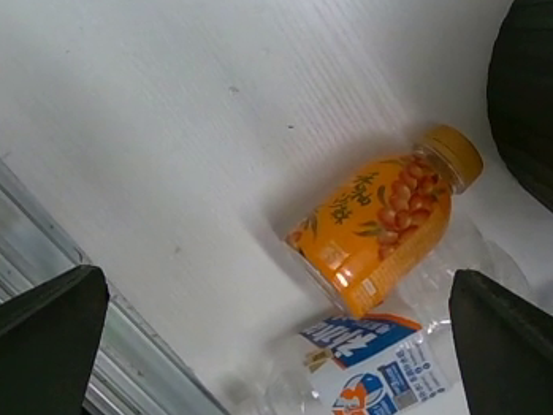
Q1. If the photo is rotated 90 degrees clockwise, which ends up farther right: the orange bottle seen at column 377, row 225 or the plastic bottle seen at column 352, row 373? Answer in JSON.
A1. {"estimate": "the orange bottle"}

Q2. Gripper's leading side when heading for the orange bottle seen at column 377, row 225, camera view: left or right? Answer in JSON.
A2. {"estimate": "right"}

Q3. With y growing downward, would a filter keeping objects whose y is greater than the y of the orange bottle seen at column 377, row 225 keep the plastic bottle seen at column 352, row 373? Answer in JSON.
A3. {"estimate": "yes"}

